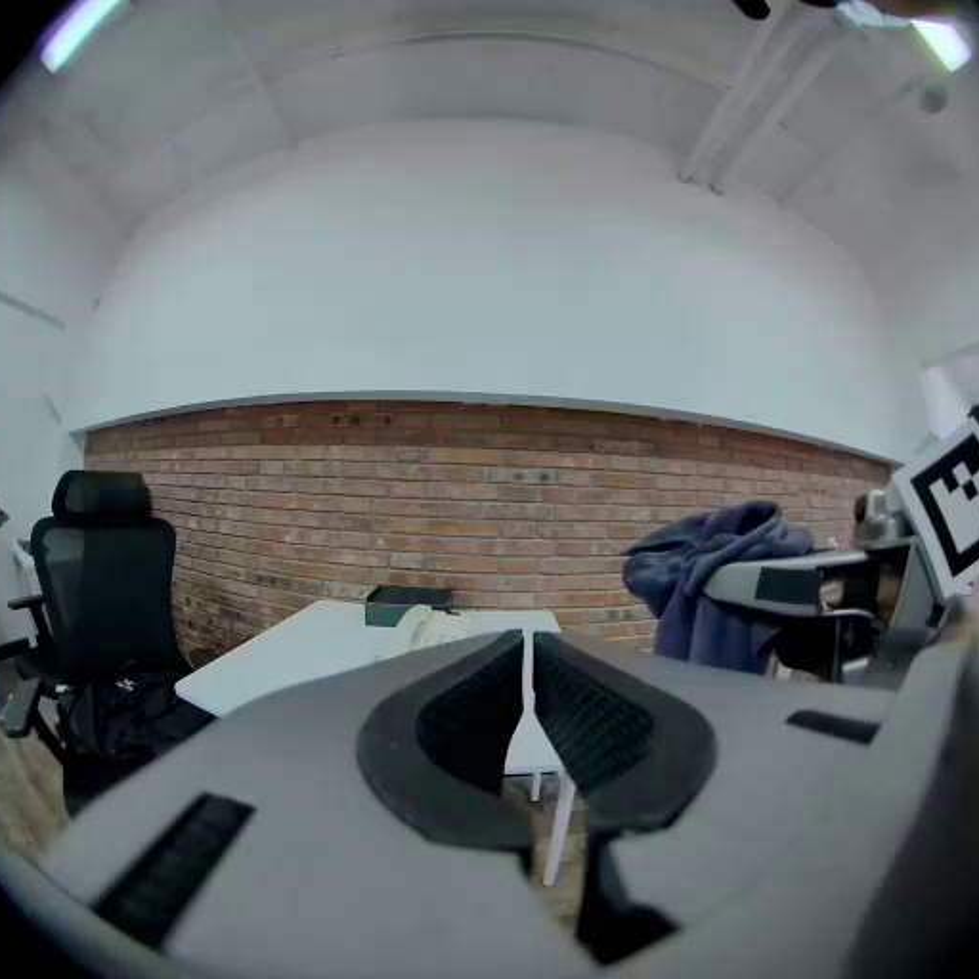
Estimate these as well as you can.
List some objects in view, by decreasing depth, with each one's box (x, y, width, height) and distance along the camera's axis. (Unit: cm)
dark green box: [365, 585, 88, 42]; 73.6 cm
blue jacket: [623, 501, 190, 172]; 19.4 cm

